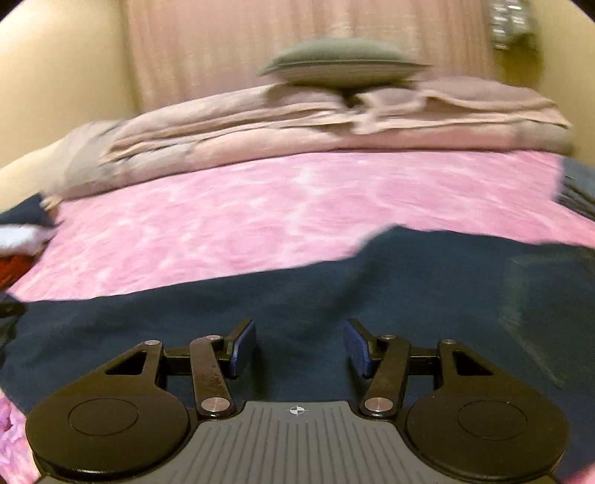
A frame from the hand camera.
- Which of these two is further from the camera: point 401,356, the dark blue jeans @ 334,298?
- The dark blue jeans @ 334,298
- depth from camera for point 343,152
Don't use digits.
- Fifty-nine centimetres
- What is the distance between the camera and point 199,287? Don't use digits.
- Twenty-three centimetres
- Which is the far one, point 199,156 or point 530,254?
- Point 199,156
- Estimate depth: point 150,211. Don't use digits.
- Forty-nine centimetres
- Distance between the dark blue jeans @ 334,298 and point 150,211 please
Don't use digits.
- Forty-five centimetres
- How far from the camera would you say point 88,88 is? Don't use digits.
- One hundred eighteen centimetres
